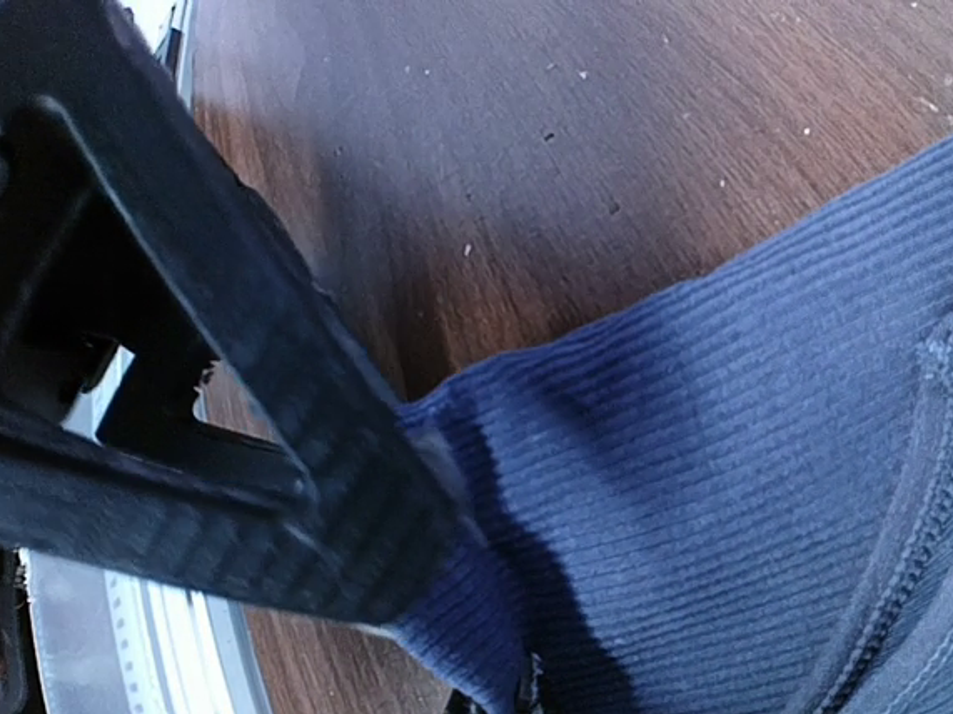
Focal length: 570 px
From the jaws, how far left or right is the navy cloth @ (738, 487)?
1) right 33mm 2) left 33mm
1
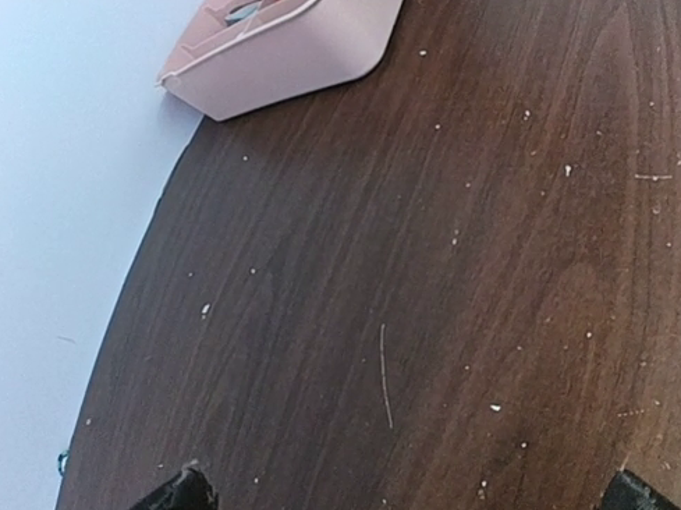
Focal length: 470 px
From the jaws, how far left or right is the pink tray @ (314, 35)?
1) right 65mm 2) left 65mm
2
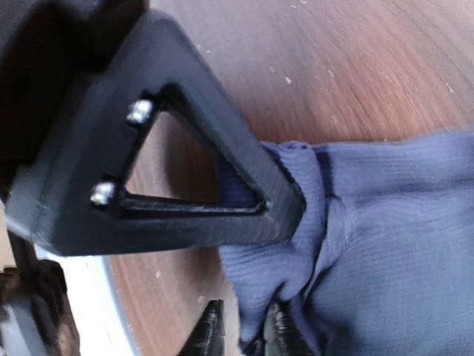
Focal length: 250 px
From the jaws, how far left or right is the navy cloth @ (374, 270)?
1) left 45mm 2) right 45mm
2
